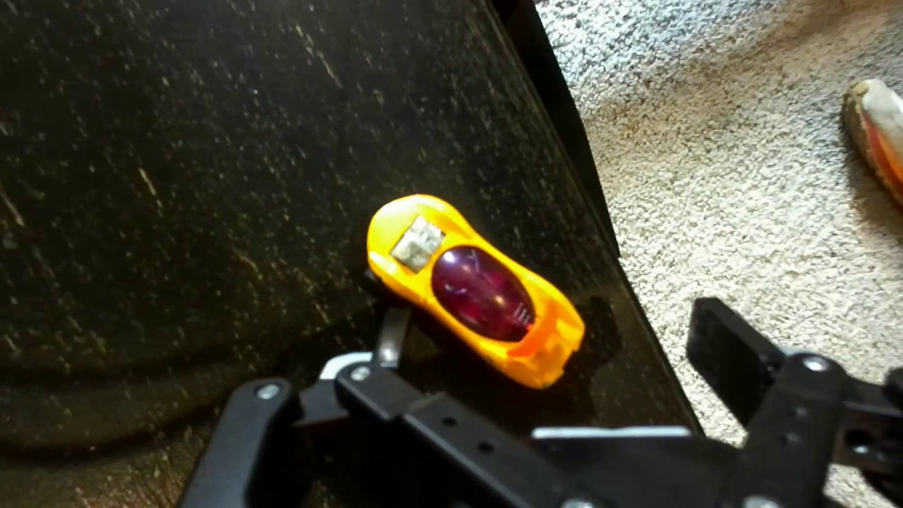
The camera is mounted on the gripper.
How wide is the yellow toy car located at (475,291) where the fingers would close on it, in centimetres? 2.7 cm.
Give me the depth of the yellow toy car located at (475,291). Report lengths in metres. 0.147 m.
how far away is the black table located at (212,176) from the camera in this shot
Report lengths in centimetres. 15.2 cm.
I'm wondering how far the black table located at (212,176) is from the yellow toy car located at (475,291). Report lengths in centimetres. 8.4 cm.
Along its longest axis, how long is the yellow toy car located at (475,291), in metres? 0.072 m.
